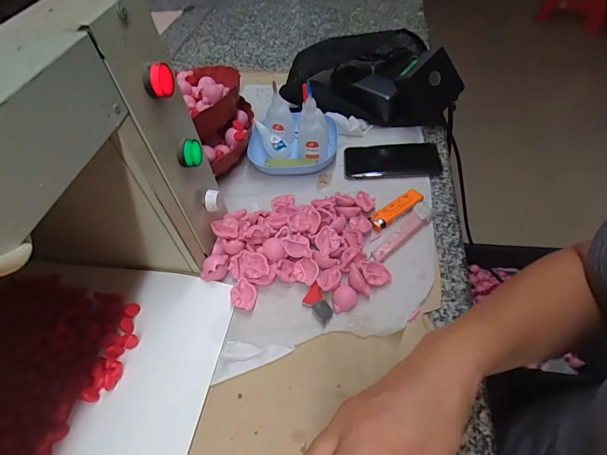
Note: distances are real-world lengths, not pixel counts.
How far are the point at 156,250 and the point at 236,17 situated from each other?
90.2 cm

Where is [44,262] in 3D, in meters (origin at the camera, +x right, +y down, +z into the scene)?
(-0.325, 0.044, 0.449)

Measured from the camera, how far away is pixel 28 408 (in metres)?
0.329

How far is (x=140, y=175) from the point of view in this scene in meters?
0.312

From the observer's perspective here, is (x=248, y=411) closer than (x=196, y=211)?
Yes

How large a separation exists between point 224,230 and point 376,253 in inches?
7.27

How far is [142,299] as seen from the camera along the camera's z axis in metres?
0.402

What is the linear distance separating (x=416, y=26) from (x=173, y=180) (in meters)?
0.760

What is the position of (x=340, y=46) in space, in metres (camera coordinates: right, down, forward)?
(0.068, -0.337, 0.667)

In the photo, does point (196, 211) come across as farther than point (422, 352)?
Yes

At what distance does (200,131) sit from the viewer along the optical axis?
1.610 ft

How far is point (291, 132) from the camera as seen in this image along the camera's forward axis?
0.597 metres

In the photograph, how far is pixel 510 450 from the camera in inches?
13.45

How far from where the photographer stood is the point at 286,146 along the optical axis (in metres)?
0.566

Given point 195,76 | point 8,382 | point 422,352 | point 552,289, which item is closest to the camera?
point 422,352

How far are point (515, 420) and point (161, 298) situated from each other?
398 mm

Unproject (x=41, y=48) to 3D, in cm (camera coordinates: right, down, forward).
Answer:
(-16.8, -11.5, 23.1)

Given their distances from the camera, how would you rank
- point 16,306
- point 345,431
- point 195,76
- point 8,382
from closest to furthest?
point 345,431 < point 8,382 < point 16,306 < point 195,76

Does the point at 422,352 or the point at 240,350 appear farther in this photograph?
the point at 240,350

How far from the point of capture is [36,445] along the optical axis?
0.313 meters

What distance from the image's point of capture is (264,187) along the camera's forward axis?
536 mm

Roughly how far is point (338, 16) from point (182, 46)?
0.426 m

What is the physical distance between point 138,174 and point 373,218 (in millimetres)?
277
